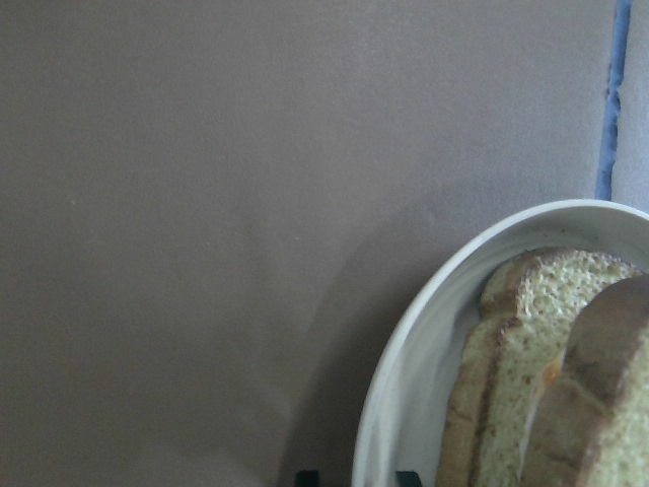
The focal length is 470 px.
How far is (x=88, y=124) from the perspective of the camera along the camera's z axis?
0.481ft

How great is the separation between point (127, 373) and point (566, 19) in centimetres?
23.6

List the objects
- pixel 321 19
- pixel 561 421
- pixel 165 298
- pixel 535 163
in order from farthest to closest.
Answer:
pixel 535 163
pixel 321 19
pixel 165 298
pixel 561 421

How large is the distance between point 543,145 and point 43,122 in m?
0.194

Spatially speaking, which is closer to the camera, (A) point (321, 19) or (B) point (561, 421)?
(B) point (561, 421)

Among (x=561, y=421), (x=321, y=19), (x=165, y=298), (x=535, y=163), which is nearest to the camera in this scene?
(x=561, y=421)

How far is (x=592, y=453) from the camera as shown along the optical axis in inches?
4.80

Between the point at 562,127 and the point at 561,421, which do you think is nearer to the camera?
the point at 561,421

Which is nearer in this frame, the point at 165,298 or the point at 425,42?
the point at 165,298

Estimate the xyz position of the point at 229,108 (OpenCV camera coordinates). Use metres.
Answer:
(-0.033, -0.047, 0.162)

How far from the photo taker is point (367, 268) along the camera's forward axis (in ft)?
0.581

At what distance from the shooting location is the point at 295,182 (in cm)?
16.9

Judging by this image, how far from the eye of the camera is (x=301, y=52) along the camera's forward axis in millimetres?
172

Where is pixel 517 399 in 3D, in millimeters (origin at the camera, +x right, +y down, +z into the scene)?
(62, 49, 151)

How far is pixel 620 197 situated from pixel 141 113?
21.3cm

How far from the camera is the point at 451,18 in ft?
0.639

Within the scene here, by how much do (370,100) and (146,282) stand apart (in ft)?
0.344

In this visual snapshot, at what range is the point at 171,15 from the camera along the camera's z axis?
15.7 centimetres

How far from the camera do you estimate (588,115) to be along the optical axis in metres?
0.219

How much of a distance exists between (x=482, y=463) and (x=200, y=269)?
0.110 meters

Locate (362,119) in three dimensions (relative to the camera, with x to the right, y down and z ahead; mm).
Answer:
(14, -48, 179)

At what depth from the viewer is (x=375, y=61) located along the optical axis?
0.597 ft

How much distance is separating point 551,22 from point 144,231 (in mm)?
198
